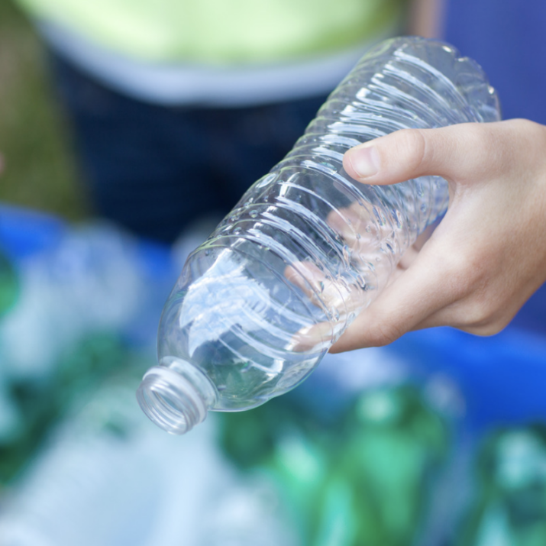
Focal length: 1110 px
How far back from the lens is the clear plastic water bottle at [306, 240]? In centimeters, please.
44.3 centimeters
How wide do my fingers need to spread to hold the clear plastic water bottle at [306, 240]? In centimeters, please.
6.6 centimeters
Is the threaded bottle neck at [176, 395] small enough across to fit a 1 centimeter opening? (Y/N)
N
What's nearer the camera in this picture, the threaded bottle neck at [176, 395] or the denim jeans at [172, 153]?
The threaded bottle neck
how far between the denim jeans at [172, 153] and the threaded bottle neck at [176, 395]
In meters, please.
0.508 meters
